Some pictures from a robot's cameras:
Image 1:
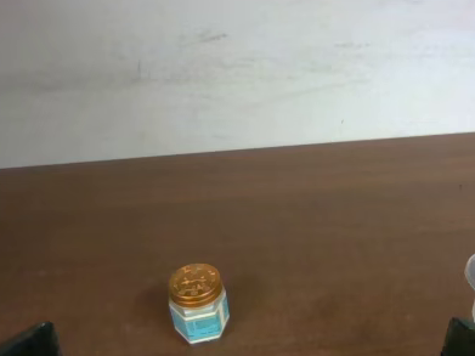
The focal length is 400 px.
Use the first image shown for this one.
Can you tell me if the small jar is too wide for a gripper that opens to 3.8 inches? No.
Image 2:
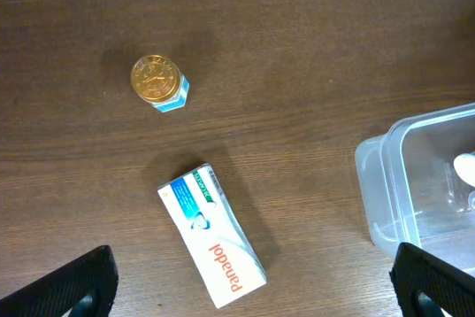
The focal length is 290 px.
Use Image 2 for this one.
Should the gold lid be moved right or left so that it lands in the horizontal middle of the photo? Right.
